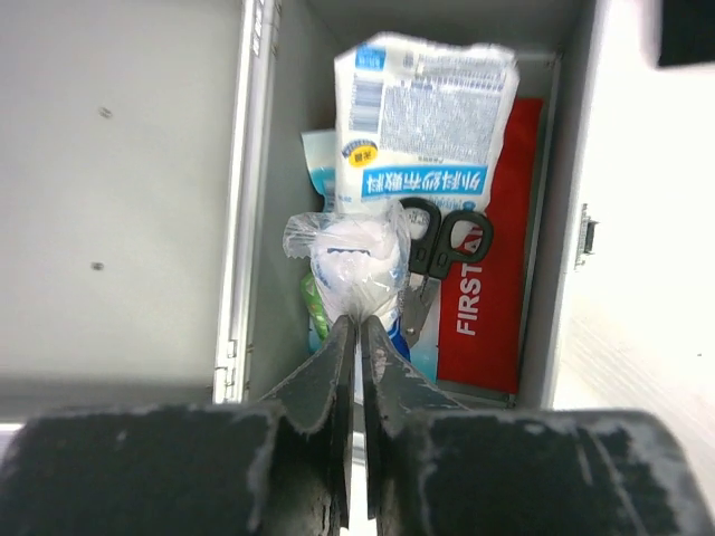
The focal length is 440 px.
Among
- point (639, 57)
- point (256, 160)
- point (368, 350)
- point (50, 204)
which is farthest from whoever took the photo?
point (639, 57)

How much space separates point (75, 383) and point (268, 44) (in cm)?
22.2

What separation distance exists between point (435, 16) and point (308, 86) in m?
0.082

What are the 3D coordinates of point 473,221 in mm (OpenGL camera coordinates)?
(64, 27, -256)

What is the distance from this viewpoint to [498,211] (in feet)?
0.882

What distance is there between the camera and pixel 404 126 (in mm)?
244

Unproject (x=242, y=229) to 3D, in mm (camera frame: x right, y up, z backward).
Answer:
(-63, 20, -226)

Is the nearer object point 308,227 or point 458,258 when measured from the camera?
point 308,227

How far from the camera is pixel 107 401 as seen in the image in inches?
10.13

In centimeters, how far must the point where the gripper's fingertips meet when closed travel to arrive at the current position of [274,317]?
12.3

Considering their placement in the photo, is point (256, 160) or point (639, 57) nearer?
point (256, 160)

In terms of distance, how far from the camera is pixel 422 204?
258 mm

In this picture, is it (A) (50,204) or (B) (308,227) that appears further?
(A) (50,204)

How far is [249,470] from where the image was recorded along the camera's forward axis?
34mm

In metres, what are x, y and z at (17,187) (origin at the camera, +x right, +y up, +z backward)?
(-0.195, 0.045, -0.242)

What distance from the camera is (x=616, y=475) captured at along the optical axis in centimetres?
3.0

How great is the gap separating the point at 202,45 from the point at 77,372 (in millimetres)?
202

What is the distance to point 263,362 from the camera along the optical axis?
0.836 feet

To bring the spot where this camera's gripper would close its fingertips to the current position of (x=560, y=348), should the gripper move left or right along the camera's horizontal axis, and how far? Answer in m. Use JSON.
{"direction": "right", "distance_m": 0.089}

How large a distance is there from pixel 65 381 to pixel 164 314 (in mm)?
72

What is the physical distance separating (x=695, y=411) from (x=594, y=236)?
13.0 cm

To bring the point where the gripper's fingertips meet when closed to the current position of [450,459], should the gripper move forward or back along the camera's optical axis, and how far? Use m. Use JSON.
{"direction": "back", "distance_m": 0.115}

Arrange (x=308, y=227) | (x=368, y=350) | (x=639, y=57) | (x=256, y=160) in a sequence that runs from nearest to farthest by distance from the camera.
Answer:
1. (x=368, y=350)
2. (x=308, y=227)
3. (x=256, y=160)
4. (x=639, y=57)

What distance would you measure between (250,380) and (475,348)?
146 millimetres

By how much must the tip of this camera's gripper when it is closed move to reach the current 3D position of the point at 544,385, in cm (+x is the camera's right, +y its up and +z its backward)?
(8.6, -3.5, -5.1)

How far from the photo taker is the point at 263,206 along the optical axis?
0.230m

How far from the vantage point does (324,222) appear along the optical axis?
147 millimetres
